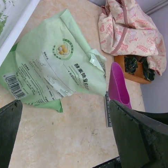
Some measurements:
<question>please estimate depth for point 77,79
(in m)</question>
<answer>~0.339 meters</answer>
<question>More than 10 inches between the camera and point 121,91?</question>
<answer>Yes</answer>
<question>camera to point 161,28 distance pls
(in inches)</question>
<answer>~35.5 inches</answer>
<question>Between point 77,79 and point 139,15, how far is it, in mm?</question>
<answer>~567 millimeters</answer>
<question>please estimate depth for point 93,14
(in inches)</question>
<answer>~28.5 inches</answer>
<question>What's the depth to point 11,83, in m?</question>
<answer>~0.341 meters</answer>
